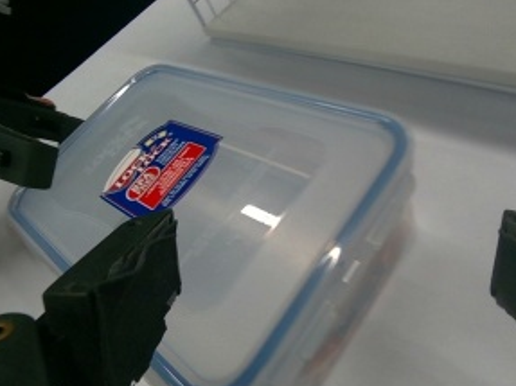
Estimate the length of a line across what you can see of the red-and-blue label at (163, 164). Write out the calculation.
Physical size ~ 5.5 cm
Edges: (123, 213), (194, 127)
Apparent size = sqrt((194 - 123)**2 + (213 - 127)**2) = 112 px
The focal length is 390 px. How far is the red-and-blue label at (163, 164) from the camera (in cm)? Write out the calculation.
Distance = focal length * physical size / apparent size = 390 * 5.5 / 112 = 19.2 cm
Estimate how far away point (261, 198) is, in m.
0.168
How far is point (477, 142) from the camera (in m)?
0.215
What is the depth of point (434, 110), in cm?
23.8
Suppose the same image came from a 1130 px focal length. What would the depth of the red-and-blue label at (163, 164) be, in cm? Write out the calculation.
Distance = focal length * physical size / apparent size = 1130 * 5.5 / 112 = 55.5 cm
